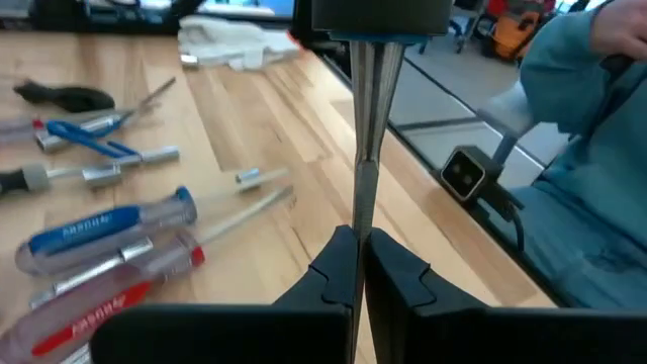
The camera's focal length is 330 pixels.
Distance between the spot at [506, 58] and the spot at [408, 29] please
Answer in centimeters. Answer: 418.4
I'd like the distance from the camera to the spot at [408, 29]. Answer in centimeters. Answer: 7.2
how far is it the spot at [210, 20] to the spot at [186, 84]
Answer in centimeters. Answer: 14.9
